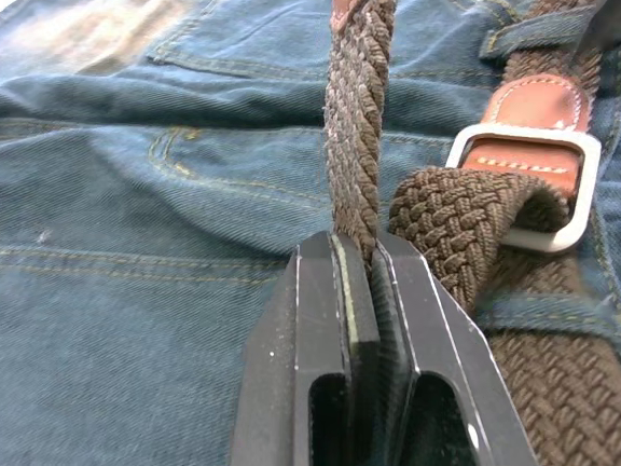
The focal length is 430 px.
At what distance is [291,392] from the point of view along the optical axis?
0.181 ft

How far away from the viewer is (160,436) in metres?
0.13

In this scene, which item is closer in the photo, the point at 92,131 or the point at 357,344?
the point at 357,344

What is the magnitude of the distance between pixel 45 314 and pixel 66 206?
0.164ft

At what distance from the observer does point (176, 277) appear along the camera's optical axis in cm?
15.8

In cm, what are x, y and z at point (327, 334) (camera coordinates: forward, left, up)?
(6.1, -0.2, -1.5)

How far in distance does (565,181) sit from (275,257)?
3.79 inches

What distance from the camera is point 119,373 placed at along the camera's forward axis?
0.14 m

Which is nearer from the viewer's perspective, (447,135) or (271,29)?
(447,135)

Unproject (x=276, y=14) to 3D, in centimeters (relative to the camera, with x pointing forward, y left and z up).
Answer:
(27.3, 2.2, 14.1)

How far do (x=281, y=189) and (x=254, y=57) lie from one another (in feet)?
0.39

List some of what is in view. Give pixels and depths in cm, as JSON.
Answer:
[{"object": "braided belt", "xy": [359, 111], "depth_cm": 7.9}]

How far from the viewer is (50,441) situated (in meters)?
0.13

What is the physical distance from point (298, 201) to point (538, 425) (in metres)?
0.10

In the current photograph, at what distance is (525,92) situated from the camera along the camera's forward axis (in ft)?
0.52

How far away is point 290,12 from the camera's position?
0.27m

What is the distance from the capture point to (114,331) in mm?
152

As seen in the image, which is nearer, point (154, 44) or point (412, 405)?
point (412, 405)
